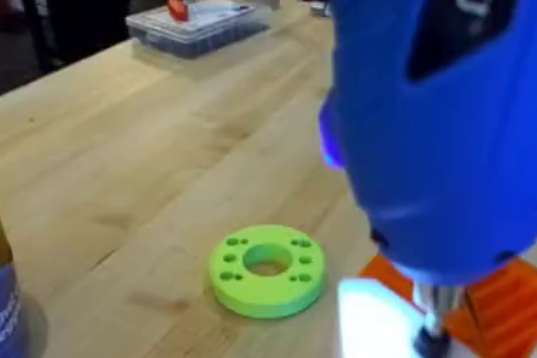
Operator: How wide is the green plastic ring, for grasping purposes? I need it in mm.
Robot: 85
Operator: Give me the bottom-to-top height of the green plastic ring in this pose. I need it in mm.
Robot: 21
